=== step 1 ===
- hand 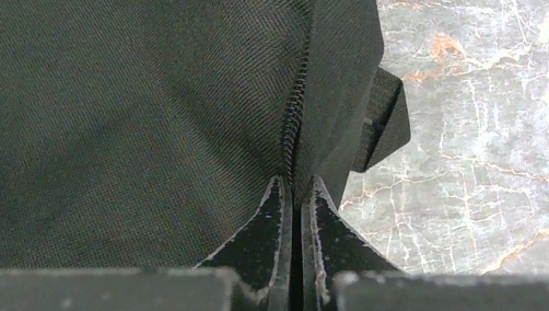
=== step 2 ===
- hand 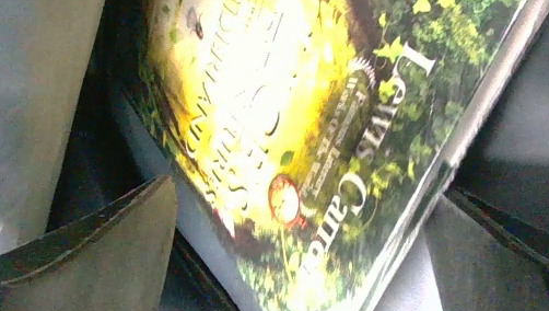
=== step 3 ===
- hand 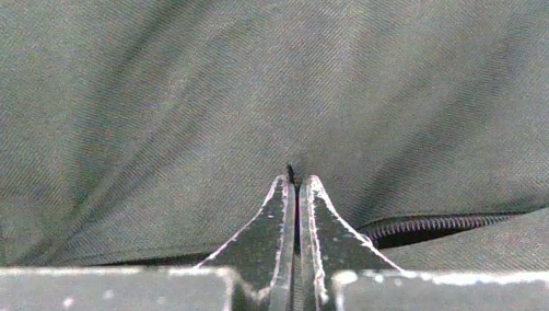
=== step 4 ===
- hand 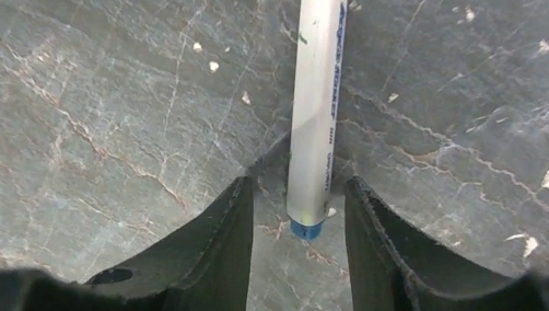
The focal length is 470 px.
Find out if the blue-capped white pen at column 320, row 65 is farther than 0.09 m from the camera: Yes
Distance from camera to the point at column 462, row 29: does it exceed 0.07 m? Yes
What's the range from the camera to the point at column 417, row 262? About 0.081 m
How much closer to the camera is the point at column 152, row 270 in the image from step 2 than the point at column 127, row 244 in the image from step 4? 0.034 m
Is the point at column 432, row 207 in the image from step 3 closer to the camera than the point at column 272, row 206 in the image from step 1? No
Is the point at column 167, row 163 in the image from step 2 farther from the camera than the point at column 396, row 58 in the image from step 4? Yes
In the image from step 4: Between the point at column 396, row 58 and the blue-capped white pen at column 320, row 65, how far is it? About 0.025 m
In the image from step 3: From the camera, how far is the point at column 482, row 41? About 0.188 m
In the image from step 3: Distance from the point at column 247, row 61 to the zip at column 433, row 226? About 0.099 m
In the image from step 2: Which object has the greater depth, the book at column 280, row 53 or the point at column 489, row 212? The book at column 280, row 53
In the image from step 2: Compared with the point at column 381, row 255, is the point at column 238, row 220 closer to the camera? No
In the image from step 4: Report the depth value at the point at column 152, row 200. About 0.157 m
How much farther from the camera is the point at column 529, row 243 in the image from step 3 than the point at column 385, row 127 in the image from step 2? 0.059 m
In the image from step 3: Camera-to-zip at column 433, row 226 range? About 0.189 m
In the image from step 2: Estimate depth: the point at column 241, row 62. About 0.166 m
